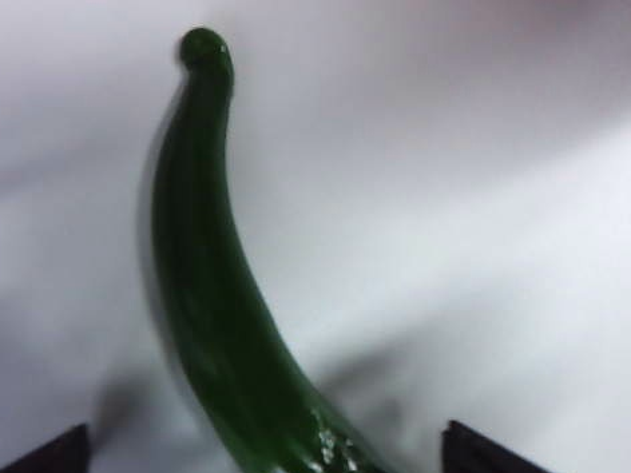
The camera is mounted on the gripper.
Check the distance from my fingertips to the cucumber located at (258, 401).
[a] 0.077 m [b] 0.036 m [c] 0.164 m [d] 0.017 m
[d]
